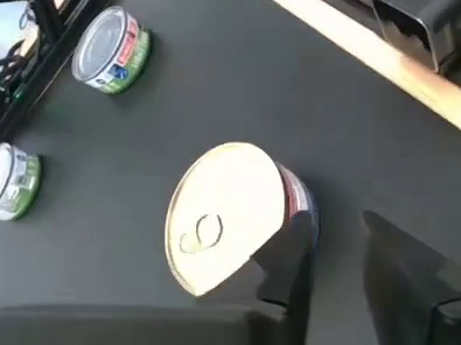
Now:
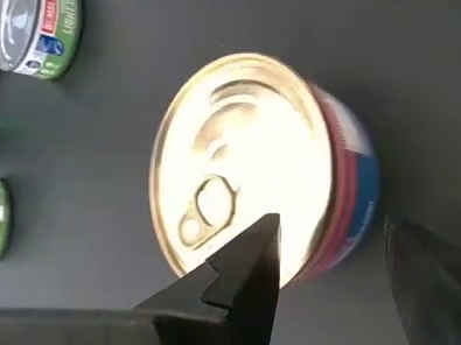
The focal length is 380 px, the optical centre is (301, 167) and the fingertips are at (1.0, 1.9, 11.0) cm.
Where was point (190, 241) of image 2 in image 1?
[185, 250]
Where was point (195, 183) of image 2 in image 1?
[199, 215]
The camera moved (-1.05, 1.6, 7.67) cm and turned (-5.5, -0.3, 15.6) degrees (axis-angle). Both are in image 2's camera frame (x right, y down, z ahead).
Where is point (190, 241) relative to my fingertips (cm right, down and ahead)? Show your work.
Same point in image 1: (185, 250)
Lens distortion: small
Corrected for the turn = (185, 250) rotated by (5.5, 0.3, -15.6) degrees = (211, 240)
Parallax in x = 211 - 190 = 21 px
Pixels from centre = 211 - 301 = -90 px
Depth = (focal length * move right - pixels from centre * move ahead) / parallax = (380 * (-1.05) - (-90) * 7.67) / 21 = (-399 - (-690.3)) / 21 = 291.3 / 21 = 13.9 cm
Right of the camera = (x - centre x) * depth / focal length = (190 - 301) * 13.9 / 380 = -4.1 cm
Down from the camera = (y - centre y) * depth / focal length = (241 - 167) * 13.9 / 380 = 2.7 cm
From the fingertips = (right, down, depth) - fingertips = (-4.1, 2.7, 13.9) - (1.0, 1.9, 11.0) = (-5.1, 0.8, 2.9) cm
Is that point where the fingertips would close? no
